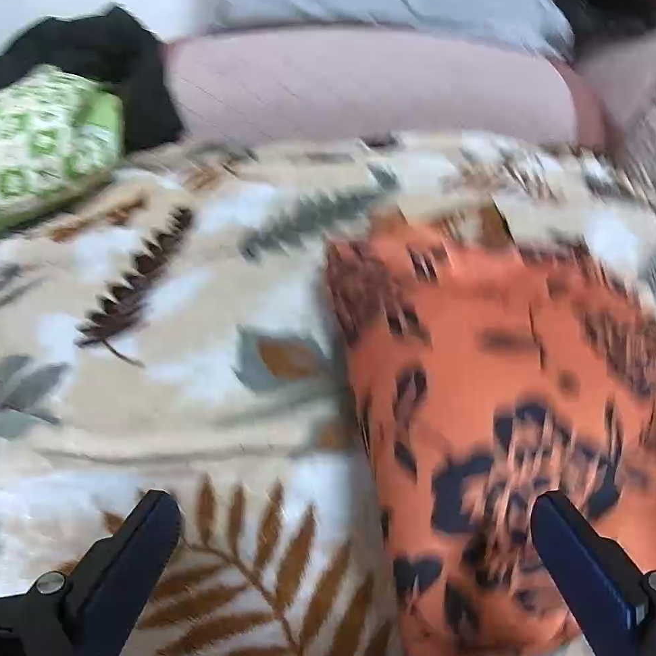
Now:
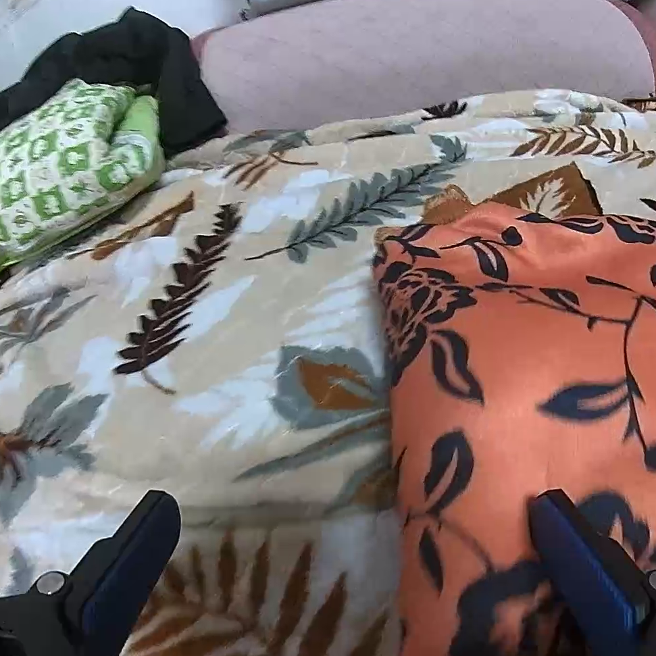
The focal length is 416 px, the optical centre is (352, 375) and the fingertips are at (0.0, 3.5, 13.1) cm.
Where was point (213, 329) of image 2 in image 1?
[174, 311]
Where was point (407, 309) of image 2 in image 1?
[359, 301]
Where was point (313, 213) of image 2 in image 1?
[262, 220]
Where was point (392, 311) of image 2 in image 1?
[346, 303]
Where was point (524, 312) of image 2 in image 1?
[454, 311]
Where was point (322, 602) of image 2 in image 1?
[295, 531]
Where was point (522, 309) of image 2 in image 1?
[452, 308]
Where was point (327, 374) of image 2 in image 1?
[282, 351]
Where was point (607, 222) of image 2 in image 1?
[518, 248]
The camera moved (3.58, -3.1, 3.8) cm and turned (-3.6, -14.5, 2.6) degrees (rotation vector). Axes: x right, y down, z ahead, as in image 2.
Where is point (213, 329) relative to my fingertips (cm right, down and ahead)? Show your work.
In image 1: (174, 311)
Lens distortion: too large to triangulate
Depth ~ 27.0 cm
Right of the camera ~ -9.4 cm
Down from the camera ~ -3.1 cm
Offset = (right, down, depth) - fingertips = (-9.4, -3.1, 27.0) - (0.0, 3.5, 13.1) = (-9.4, -6.6, 13.9) cm
Between the fingers? no
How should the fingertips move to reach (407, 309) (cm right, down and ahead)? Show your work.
In image 1: (359, 301)
Lens distortion: small
With the camera's turn undone = (359, 301) rotated by (3.6, 14.5, -2.6) degrees = (464, 268)
Disparity in x = 464 - 407 = 57 px
Pixels from centre = 464 - 352 = 112 px
Depth = (focal length * move right - pixels from centre * move ahead) / disparity = (416 * 3.58 - 112 * 3.8) / 57 = (1489.28 - 425.6) / 57 = 1063.68 / 57 = 18.7 cm
Right of the camera = (x - centre x) * depth / focal length = (407 - 352) * 18.7 / 416 = 2.5 cm
Down from the camera = (y - centre y) * depth / focal length = (309 - 375) * 18.7 / 416 = -3.0 cm
Offset = (right, down, depth) - fingertips = (2.5, -3.0, 18.7) - (0.0, 3.5, 13.1) = (2.5, -6.5, 5.6) cm
Between the fingers? no
